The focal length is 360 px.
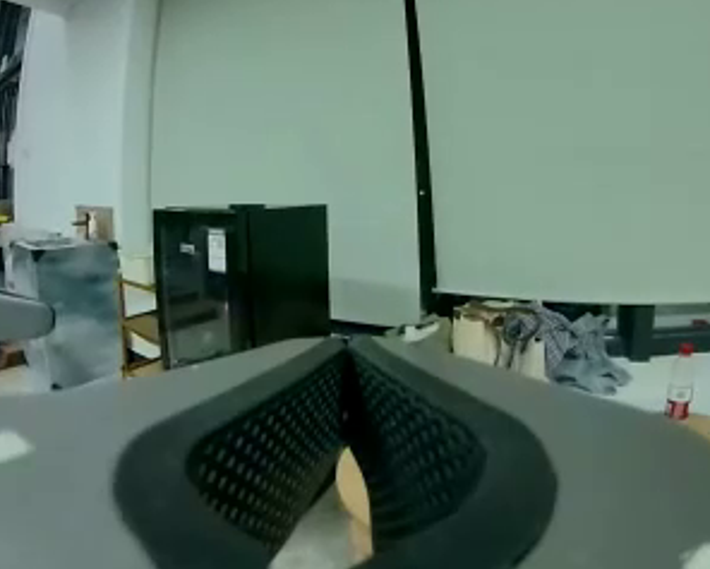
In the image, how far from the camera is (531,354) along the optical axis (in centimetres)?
111.5

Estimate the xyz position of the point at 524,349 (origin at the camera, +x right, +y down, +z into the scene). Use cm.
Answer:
(54.0, 23.1, 117.1)

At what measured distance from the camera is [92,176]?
1.912m

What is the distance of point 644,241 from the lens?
1.131m

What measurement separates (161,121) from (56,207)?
1.164 meters

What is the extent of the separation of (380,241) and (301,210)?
558 mm

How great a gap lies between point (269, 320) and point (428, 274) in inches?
30.94

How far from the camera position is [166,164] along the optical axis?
6.338 feet

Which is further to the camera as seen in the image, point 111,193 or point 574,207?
point 111,193

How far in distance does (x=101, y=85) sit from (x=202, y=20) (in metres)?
0.791

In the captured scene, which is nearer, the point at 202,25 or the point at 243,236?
the point at 243,236

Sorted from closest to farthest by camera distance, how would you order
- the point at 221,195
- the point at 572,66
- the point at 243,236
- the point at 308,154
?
1. the point at 243,236
2. the point at 572,66
3. the point at 308,154
4. the point at 221,195

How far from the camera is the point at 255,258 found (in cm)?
87.5

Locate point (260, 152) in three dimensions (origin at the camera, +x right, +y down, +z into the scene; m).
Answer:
(-0.466, -0.619, 1.635)

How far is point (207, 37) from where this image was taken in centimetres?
160.6

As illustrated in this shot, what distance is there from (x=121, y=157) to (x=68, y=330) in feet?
3.230

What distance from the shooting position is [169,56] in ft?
5.751

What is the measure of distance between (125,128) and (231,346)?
1.666 metres

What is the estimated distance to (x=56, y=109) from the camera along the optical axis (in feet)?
6.589

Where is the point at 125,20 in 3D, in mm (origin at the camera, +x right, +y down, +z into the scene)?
(-1425, -1473, 1545)

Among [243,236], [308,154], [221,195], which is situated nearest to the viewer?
[243,236]

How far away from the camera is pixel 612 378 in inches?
44.07

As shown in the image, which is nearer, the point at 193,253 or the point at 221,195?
the point at 193,253
